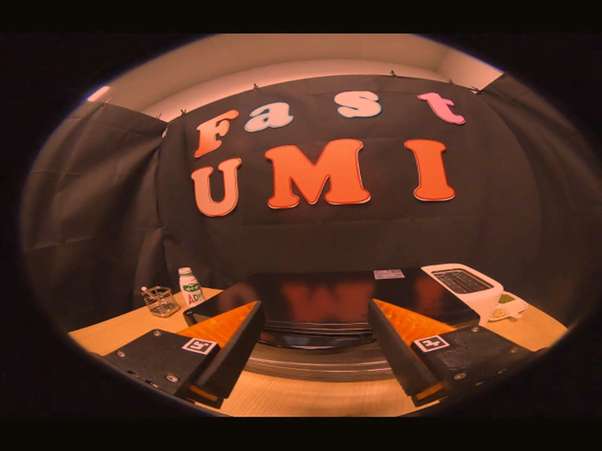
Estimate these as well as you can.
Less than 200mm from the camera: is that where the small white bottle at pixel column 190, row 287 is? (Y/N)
N.
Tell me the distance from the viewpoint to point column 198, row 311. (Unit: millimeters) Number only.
172
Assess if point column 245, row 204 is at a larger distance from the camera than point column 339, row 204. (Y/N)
Y.
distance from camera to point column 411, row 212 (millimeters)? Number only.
517
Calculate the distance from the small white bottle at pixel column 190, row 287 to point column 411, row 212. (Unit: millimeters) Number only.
602
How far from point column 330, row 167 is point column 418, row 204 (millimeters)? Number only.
289
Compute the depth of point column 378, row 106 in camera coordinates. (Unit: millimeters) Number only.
533
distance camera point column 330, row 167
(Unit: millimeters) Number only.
572
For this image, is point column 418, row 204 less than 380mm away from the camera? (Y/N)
N.
